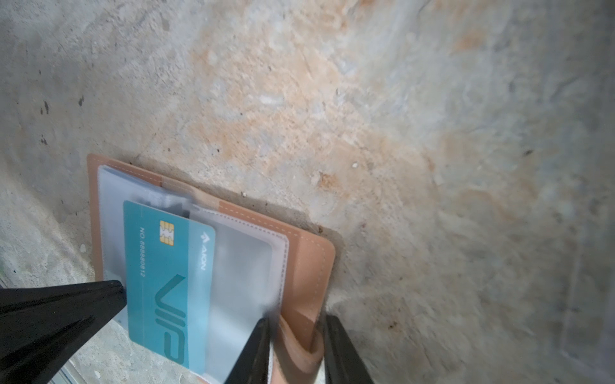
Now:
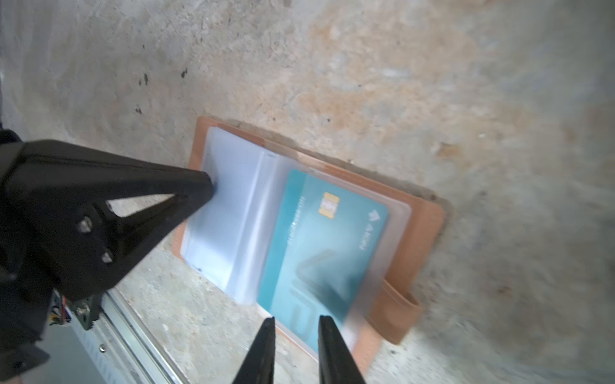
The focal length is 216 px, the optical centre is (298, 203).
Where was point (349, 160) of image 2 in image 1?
[241, 192]
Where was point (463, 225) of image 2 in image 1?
[350, 259]
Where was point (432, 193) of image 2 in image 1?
[318, 225]
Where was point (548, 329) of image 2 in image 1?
[435, 364]
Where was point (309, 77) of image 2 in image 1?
[195, 105]
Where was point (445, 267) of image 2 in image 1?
[339, 303]
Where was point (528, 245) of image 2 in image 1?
[408, 278]
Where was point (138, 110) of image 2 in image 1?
[44, 141]
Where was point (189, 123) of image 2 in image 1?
[92, 155]
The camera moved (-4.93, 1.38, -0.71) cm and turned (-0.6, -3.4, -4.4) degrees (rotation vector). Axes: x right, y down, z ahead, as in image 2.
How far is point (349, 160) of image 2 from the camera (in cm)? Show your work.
In image 1: (241, 192)
Lens distortion: small
Without the rotation = (241, 192) rotated by (0.6, 3.4, 4.4) degrees = (256, 186)
Disparity in x = 256 − 349 = -93 px
Pixels from centre = 256 − 298 = -42 px
Depth = (focal length × move right − pixels from centre × move ahead) / disparity = (216 × (-4.93) − (-42) × (-0.71)) / (-93) = (-1064.88 − 29.82) / (-93) = -1094.7 / (-93) = 11.8 cm
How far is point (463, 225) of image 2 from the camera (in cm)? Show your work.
In image 1: (350, 259)
Lens distortion: small
Without the rotation = (350, 259) rotated by (0.6, 3.4, 4.4) degrees = (359, 262)
Disparity in x = 359 − 463 = -104 px
Pixels from centre = 359 − 298 = 61 px
Depth = (focal length × move right − pixels from centre × move ahead) / disparity = (216 × (-4.93) − 61 × (-0.71)) / (-104) = (-1064.88 − (-43.31)) / (-104) = -1021.57 / (-104) = 9.8 cm
